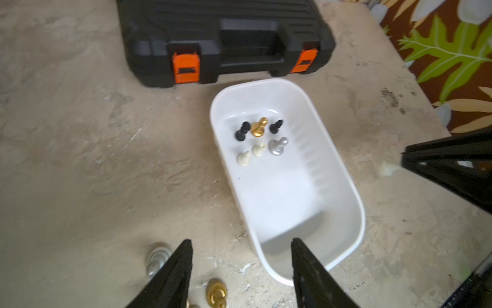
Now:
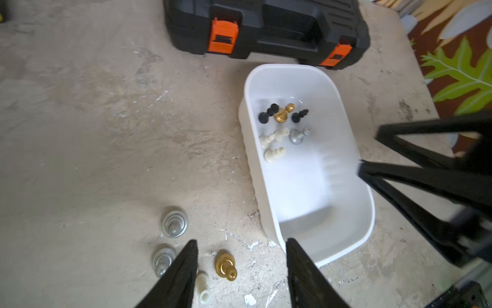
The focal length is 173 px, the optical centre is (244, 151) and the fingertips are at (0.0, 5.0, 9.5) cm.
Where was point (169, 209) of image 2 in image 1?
[153, 247]
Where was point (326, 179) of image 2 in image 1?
[314, 185]
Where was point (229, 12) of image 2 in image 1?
[186, 46]
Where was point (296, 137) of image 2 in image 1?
[275, 149]
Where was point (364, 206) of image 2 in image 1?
[353, 206]
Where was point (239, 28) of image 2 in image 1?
[200, 57]
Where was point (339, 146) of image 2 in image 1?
[320, 149]
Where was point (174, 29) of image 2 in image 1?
[138, 71]
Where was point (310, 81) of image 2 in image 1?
[277, 92]
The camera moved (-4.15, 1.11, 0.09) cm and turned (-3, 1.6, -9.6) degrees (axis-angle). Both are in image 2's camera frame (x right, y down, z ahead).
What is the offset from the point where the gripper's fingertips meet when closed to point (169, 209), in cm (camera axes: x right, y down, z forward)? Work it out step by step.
Same point in image 1: (153, 247)
Lens distortion: small
Without the rotation = (153, 247) rotated by (3, -1.6, 9.6) degrees = (135, 220)
Shift in x = 135 - 169 = -34 px
Pixels from centre = 135 - 244 = -109 px
Depth = (focal length · move right - pixels from centre · move ahead) / shift = (173 · (-4.15) - (-109) · 0.09) / (-34) = (-717.95 - (-9.81)) / (-34) = -708.14 / (-34) = 20.8 cm
Right of the camera ≈ -9.0 cm
Down from the camera ≈ 6.6 cm
Offset = (right, down, depth) - fingertips = (-9.0, 6.6, 20.8) - (0.0, 5.0, 9.5) = (-9.0, 1.6, 11.3) cm
Between the fingers? no
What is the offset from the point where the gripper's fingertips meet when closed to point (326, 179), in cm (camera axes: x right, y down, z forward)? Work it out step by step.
Same point in image 1: (314, 185)
Lens distortion: small
Without the rotation = (314, 185) rotated by (3, -1.6, 9.6) degrees = (302, 186)
Shift in x = 302 - 326 = -24 px
Pixels from centre = 302 - 244 = 58 px
Depth = (focal length · move right - pixels from centre · move ahead) / shift = (173 · (-4.15) - 58 · 0.09) / (-24) = (-717.95 - 5.22) / (-24) = -723.17 / (-24) = 30.1 cm
Right of the camera ≈ 14.4 cm
Down from the camera ≈ 4.7 cm
Offset = (right, down, depth) - fingertips = (14.4, 4.7, 30.1) - (0.0, 5.0, 9.5) = (14.4, -0.3, 20.6) cm
Between the fingers? no
